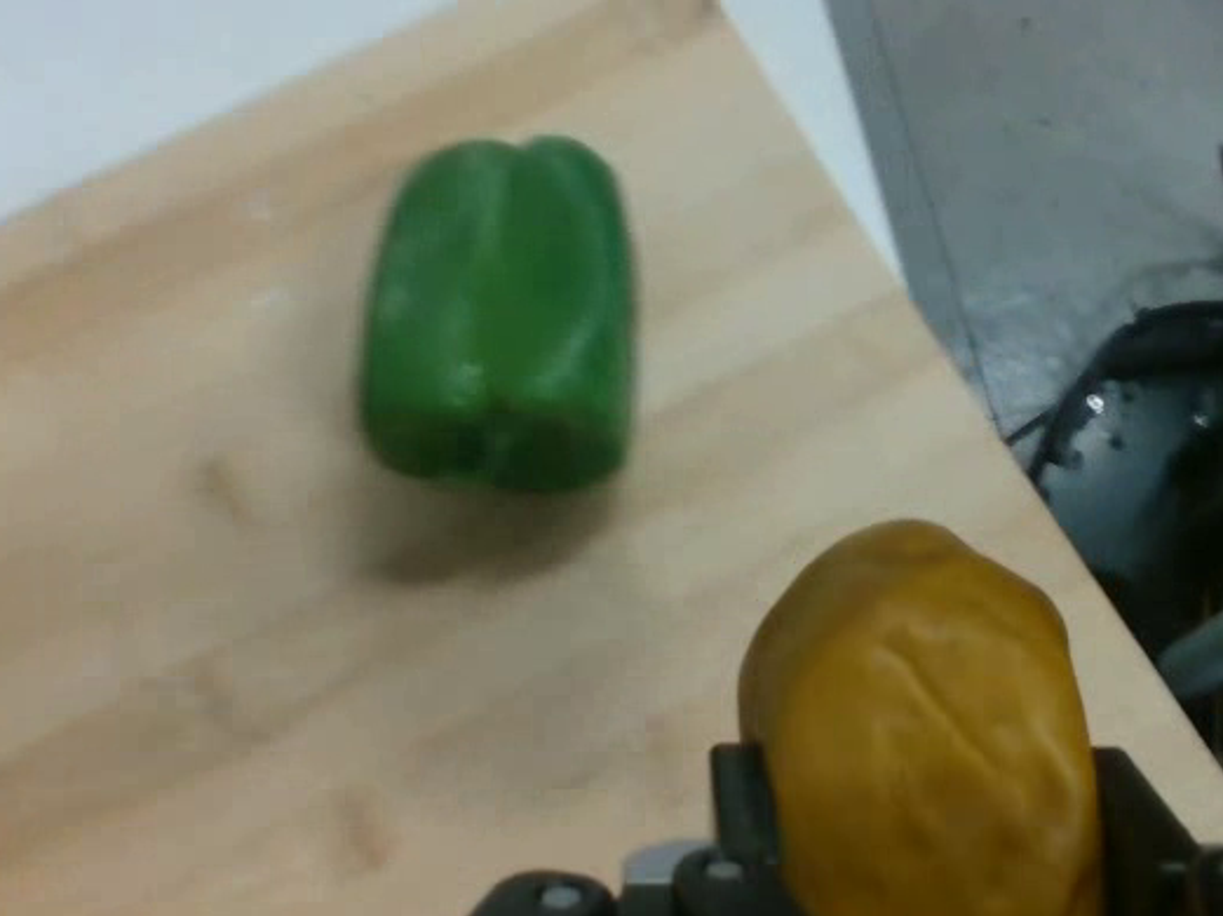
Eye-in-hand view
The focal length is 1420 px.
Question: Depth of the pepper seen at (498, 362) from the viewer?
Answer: The pepper seen at (498, 362) appears at a camera distance of 33.0 cm.

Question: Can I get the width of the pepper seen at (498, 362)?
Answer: A gripper closing on the pepper seen at (498, 362) needs an opening of about 6.2 cm.

